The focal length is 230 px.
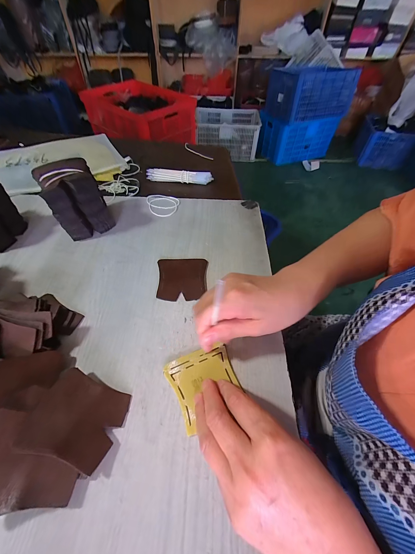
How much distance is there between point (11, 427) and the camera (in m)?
0.20

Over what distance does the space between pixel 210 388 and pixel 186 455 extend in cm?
6.2

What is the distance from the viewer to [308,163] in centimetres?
231.4

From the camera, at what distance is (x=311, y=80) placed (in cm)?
179.6

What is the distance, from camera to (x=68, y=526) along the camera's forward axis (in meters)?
0.19

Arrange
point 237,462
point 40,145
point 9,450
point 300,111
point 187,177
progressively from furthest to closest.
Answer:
point 300,111 → point 40,145 → point 187,177 → point 9,450 → point 237,462

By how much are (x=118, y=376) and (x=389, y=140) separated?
2.85m

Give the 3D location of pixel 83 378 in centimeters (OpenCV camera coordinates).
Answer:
(-13.1, 10.7, 24.6)

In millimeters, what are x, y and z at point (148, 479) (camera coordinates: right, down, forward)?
(-54, 183, 210)

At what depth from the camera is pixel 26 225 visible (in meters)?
0.43

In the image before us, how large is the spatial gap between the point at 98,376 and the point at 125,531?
132 millimetres

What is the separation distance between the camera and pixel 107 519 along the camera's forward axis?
0.19m

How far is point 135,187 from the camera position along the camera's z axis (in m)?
0.52

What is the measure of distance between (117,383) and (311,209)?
2125mm

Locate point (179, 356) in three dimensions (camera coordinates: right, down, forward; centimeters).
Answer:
(-3.4, 9.4, 27.4)

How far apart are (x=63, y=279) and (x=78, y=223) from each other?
0.310 feet

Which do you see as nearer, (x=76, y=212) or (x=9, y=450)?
(x=9, y=450)

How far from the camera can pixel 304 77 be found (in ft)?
5.79

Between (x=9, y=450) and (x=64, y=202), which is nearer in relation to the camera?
(x=9, y=450)

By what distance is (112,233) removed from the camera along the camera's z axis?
0.41 meters

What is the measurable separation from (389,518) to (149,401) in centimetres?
21.1

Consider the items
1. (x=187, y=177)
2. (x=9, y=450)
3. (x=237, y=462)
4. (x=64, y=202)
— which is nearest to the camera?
(x=237, y=462)

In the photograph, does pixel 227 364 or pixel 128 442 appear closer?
pixel 128 442
